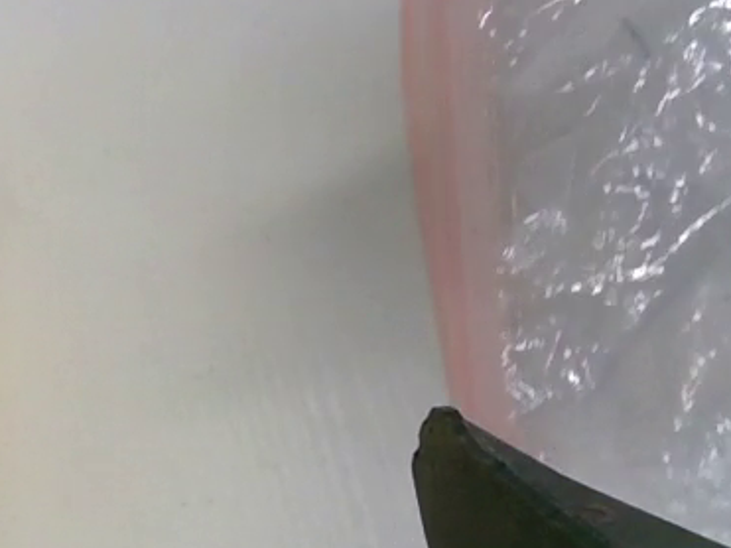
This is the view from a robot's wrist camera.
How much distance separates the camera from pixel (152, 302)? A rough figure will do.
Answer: 12 inches
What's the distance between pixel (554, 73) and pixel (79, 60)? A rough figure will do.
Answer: 6 inches
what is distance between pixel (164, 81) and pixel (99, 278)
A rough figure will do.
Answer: 3 inches
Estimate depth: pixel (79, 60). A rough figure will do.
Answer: 12 inches
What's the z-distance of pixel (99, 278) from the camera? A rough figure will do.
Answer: 12 inches
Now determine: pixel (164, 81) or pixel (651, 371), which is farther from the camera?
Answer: pixel (164, 81)
